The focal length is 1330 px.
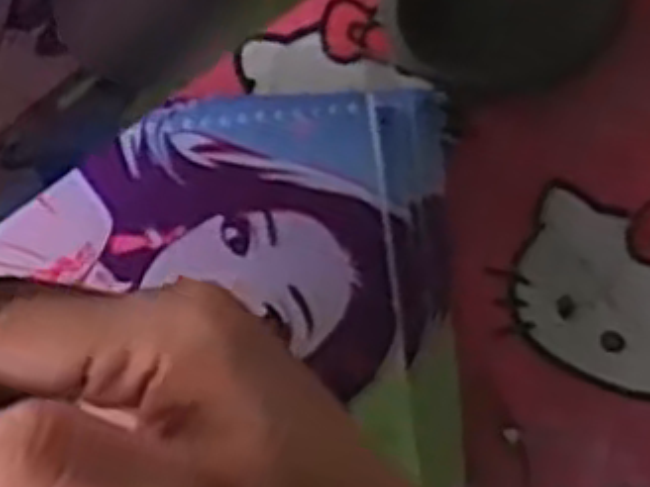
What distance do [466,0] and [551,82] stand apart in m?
0.04

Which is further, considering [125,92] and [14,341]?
[125,92]

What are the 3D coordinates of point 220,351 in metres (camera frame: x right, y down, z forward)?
(-0.020, 0.021, 0.257)

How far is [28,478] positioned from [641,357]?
0.30 meters

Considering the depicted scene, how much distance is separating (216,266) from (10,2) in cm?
15.6

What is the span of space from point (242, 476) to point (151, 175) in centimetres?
22.0

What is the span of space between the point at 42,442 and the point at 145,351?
3.4 centimetres

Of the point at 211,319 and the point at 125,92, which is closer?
the point at 211,319

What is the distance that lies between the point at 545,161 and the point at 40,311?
10.87 inches

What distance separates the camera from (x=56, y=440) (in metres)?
0.23

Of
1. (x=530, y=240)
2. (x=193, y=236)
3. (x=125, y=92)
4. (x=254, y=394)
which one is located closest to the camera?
(x=254, y=394)

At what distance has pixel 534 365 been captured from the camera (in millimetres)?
479

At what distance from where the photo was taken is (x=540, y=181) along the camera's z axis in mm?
495

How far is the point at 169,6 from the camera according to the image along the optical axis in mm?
364

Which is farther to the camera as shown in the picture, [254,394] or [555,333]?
[555,333]

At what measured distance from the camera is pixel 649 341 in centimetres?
48.0

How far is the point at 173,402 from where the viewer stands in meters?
0.26

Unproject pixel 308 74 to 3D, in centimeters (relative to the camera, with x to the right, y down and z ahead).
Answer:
(-0.6, -6.4, 50.1)

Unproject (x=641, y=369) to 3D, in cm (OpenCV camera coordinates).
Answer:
(11.1, 4.5, 47.9)

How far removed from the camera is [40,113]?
1.181 ft

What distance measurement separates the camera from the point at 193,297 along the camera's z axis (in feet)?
0.87

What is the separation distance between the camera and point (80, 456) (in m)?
0.23

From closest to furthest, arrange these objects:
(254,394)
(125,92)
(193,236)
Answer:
(254,394) → (125,92) → (193,236)
